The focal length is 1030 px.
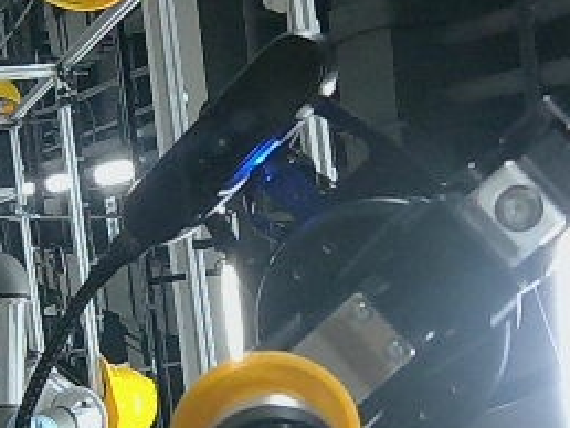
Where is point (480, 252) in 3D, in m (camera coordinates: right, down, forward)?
(0.047, 0.009, 0.252)

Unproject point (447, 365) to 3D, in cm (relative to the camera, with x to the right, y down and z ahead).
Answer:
(5.4, 5.0, 34.6)

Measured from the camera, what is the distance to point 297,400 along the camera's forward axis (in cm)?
22.8

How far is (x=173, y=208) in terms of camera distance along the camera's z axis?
36.4 cm

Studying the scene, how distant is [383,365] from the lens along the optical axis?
10.35 inches

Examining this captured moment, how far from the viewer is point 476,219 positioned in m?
0.254

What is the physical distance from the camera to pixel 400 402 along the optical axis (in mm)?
375

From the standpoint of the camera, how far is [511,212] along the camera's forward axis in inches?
9.73

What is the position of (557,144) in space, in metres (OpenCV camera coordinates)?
(0.064, -0.016, 0.250)

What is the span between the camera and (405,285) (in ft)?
0.856

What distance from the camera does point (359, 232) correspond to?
11.85 inches

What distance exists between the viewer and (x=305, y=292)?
1.035ft
